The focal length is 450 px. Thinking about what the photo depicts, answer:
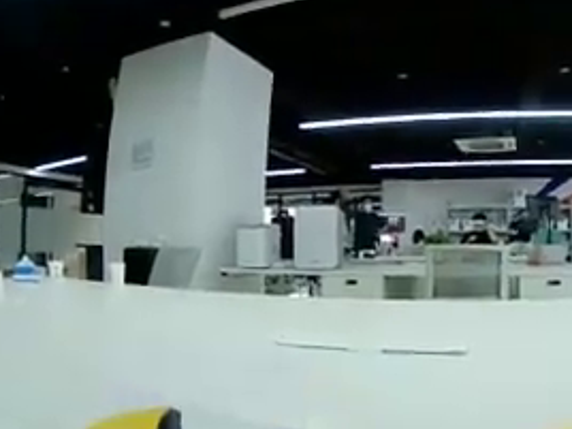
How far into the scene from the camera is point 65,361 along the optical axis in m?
0.554

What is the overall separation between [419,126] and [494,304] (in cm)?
416.5

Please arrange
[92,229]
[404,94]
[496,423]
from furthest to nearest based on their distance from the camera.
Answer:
[404,94], [92,229], [496,423]

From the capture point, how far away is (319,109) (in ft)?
17.375

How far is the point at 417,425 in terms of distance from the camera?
1.127 ft

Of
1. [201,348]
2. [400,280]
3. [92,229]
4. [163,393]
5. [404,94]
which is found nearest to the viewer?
[163,393]

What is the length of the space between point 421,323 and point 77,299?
95.9 centimetres

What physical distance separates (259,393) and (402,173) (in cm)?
518.8

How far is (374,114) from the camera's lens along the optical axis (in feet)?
16.948

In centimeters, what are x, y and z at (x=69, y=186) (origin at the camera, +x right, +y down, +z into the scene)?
(-319.6, -39.8, 599.7)

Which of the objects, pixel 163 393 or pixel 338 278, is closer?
pixel 163 393

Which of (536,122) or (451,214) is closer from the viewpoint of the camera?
(536,122)

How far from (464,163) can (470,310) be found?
14.276 feet

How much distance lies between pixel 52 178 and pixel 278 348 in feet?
20.716

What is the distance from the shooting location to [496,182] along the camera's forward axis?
189.92 inches

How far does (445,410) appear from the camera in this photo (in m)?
0.372

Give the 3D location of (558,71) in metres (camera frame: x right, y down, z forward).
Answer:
(2.460, -1.403, 3.528)

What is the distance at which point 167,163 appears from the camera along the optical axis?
11.565 feet

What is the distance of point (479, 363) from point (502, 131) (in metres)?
4.795

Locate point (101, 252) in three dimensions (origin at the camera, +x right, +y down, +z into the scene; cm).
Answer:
(-176.6, 33.0, 398.8)

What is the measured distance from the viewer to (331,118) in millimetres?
5368

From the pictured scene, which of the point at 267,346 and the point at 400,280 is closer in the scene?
the point at 267,346

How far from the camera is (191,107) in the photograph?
346.6 cm
